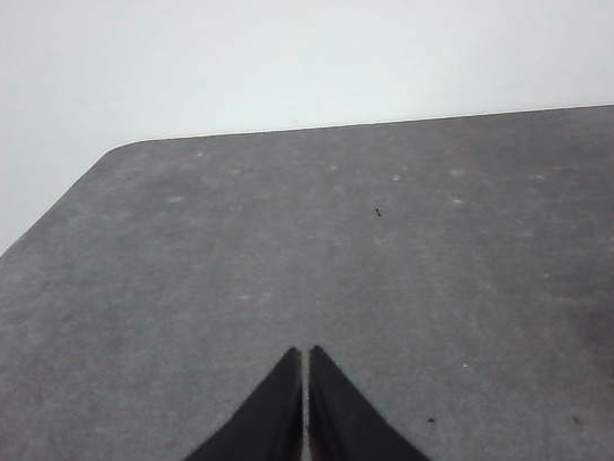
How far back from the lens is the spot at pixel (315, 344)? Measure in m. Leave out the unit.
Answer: 0.327
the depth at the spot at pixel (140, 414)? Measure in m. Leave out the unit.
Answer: 0.286
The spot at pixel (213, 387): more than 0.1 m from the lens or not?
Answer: yes
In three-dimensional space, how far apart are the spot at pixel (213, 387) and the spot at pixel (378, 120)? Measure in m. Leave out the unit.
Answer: 0.501
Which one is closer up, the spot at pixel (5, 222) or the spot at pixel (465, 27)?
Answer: spot at pixel (465, 27)
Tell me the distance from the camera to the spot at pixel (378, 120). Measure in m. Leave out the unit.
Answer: 0.711
